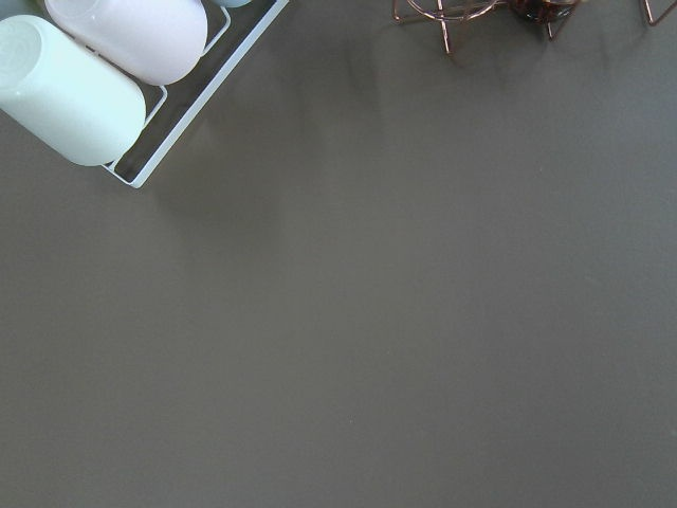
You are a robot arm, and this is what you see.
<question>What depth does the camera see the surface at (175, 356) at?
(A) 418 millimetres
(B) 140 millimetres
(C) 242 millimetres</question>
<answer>(A) 418 millimetres</answer>
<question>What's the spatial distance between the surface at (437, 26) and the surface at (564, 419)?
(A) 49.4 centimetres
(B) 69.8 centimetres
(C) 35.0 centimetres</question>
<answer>(C) 35.0 centimetres</answer>
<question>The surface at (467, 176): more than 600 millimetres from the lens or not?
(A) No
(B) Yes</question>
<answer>(A) No</answer>
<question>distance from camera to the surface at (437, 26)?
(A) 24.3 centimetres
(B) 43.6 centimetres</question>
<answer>(B) 43.6 centimetres</answer>
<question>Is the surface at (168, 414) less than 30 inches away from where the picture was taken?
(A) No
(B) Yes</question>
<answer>(B) Yes</answer>
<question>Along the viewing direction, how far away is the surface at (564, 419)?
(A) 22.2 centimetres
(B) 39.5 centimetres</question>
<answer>(B) 39.5 centimetres</answer>
